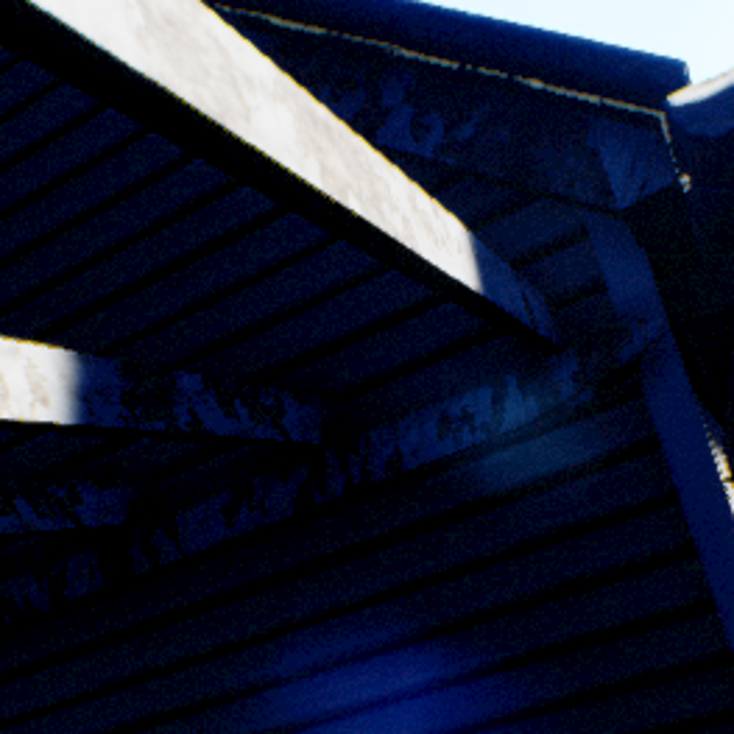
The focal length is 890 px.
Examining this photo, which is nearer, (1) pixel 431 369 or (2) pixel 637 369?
(2) pixel 637 369

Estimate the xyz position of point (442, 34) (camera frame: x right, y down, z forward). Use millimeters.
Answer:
(206, -805, 2464)

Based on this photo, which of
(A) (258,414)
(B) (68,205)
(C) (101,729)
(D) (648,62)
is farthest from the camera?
(B) (68,205)

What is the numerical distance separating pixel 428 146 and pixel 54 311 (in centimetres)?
169

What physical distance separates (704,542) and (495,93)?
4.43 feet

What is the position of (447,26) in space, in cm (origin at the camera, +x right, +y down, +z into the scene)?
(22, -82, 246)

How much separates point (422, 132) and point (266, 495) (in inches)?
49.3

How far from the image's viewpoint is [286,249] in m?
3.17

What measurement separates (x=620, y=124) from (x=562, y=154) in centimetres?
16

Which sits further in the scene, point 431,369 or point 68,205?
point 68,205

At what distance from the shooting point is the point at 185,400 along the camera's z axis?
227 centimetres

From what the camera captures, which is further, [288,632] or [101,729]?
[101,729]

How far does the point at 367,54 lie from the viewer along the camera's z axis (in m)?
2.60

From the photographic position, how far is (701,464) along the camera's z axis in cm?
251

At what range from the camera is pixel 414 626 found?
2.83 metres

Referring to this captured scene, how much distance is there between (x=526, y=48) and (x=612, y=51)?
0.70ft

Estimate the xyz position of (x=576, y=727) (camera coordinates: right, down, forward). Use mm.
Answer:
(650, 1112, 2568)

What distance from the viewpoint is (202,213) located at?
3.31 metres

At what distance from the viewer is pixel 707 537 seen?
2.47 metres

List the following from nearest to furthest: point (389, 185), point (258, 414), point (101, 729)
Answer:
point (389, 185)
point (258, 414)
point (101, 729)

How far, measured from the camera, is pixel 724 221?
8.77 ft

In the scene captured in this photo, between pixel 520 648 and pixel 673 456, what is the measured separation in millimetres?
762

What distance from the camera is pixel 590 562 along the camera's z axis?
103 inches
